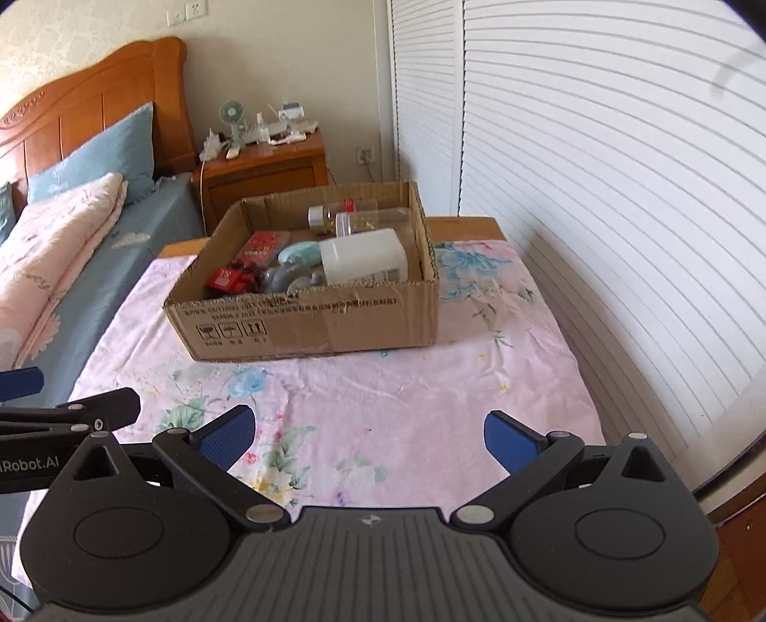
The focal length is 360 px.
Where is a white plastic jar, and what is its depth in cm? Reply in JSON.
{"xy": [373, 255], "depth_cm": 35.5}
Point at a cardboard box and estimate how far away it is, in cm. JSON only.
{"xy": [339, 318], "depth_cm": 30.6}
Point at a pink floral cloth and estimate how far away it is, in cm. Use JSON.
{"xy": [387, 426], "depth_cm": 28.3}
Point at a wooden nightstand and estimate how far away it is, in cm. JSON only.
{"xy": [264, 169], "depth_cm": 109.6}
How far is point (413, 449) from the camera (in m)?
0.265
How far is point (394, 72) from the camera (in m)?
1.199
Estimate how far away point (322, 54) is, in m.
1.159
